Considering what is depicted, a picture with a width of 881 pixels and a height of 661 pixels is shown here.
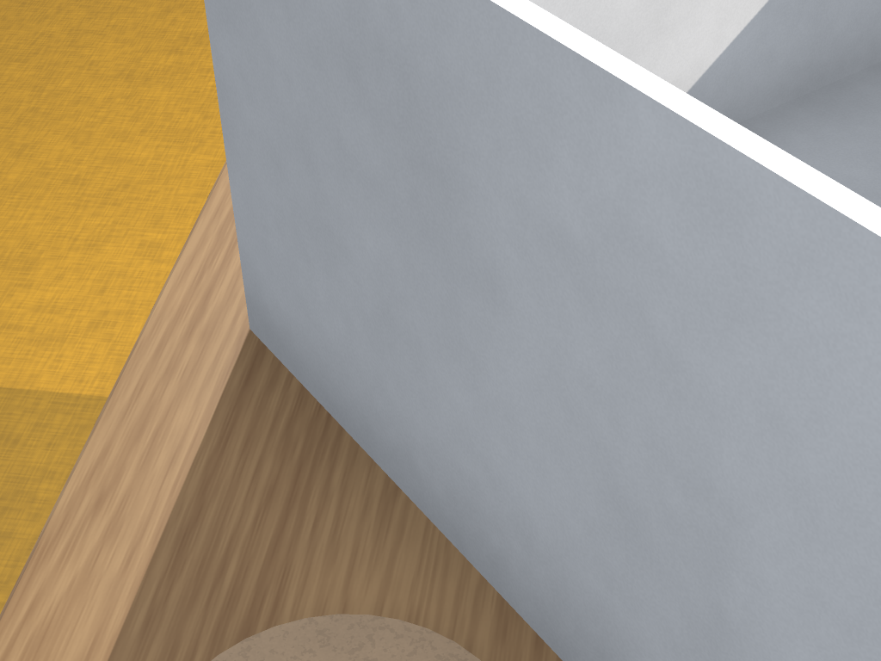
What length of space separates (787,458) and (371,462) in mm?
186

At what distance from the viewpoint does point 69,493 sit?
15.65 inches

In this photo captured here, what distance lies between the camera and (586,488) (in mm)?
304

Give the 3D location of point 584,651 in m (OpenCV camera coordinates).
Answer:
(0.035, 0.079, 0.336)

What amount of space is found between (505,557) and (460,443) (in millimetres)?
32

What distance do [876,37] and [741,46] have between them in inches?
3.31

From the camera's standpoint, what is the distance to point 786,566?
25.2 centimetres

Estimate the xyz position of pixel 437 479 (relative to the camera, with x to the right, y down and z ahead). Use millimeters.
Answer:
(-1, 41, 371)

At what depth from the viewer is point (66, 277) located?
2.015 meters

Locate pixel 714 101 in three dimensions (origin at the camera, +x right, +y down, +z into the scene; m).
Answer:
(0.105, -0.088, 0.526)

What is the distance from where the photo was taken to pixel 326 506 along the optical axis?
0.392 meters

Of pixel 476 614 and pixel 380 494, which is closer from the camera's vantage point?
pixel 476 614

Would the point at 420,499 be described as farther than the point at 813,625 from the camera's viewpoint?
Yes

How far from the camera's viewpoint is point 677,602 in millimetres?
290

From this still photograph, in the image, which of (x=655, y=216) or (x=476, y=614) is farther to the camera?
(x=476, y=614)

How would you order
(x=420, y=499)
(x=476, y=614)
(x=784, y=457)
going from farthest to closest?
(x=420, y=499) > (x=476, y=614) > (x=784, y=457)

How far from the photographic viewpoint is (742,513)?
0.257 metres

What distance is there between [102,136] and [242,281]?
6.356 feet

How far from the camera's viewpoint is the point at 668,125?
0.231m

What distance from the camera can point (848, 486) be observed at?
228 mm

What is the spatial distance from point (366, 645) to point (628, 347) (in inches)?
4.93

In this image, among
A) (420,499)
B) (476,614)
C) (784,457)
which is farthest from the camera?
(420,499)

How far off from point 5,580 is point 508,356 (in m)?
1.394
